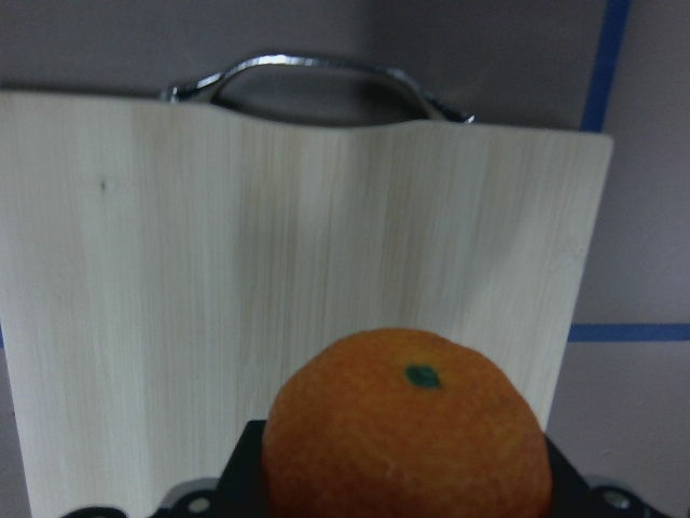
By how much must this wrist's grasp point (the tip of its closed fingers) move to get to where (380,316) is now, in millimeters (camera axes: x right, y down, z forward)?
(2, -32, 68)

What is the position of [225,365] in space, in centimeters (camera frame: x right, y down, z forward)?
(-5.6, 4.9, 22.7)

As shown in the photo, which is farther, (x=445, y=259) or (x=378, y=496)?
(x=445, y=259)

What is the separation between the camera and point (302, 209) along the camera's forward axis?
0.209 metres

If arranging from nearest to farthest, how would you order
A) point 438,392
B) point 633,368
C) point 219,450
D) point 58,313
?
1. point 438,392
2. point 58,313
3. point 219,450
4. point 633,368

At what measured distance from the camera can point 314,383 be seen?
0.125 metres

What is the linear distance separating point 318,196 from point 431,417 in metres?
0.117

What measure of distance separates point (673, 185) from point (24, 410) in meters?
0.319

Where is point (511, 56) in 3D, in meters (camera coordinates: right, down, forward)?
(0.069, -0.085, 0.211)

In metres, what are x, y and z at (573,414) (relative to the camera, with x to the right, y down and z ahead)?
(0.121, 0.085, 0.271)

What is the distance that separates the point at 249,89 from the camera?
0.659 feet

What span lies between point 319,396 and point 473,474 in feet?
0.128

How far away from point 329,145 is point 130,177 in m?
0.080

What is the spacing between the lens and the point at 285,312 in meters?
0.222

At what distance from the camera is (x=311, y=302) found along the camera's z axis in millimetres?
222

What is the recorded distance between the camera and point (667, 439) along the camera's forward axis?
0.285 m

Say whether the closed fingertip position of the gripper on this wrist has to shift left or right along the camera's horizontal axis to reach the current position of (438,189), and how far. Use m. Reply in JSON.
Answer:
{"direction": "right", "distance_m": 0.026}

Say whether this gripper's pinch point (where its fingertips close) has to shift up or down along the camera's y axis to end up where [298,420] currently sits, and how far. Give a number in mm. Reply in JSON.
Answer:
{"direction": "up", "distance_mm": 20}

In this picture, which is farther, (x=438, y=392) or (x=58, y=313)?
(x=58, y=313)

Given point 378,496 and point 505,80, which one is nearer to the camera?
point 378,496

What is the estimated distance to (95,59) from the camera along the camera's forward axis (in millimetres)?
191

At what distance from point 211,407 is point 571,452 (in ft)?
0.650

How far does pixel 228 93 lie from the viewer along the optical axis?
0.200 m

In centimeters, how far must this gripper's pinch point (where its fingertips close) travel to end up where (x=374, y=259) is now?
8.3

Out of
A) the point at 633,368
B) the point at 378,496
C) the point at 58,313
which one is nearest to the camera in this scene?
the point at 378,496

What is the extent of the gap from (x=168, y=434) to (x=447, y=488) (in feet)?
0.565

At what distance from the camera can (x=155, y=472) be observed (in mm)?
239
